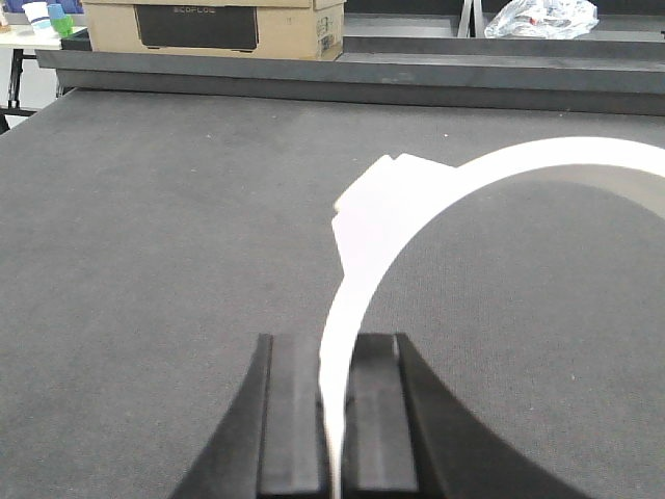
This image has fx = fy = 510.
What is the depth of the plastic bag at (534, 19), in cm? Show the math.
Actual span ~ 28.1 cm
Endpoints: (494, 19), (597, 19)
Apparent span = 597 - 494 = 103 px
Distance from the camera = focal length * actual span / apparent span = 510 * 28.1 / 103 = 139.1 cm
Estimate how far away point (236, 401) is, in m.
0.093
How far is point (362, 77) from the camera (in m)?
1.008
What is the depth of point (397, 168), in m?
0.157
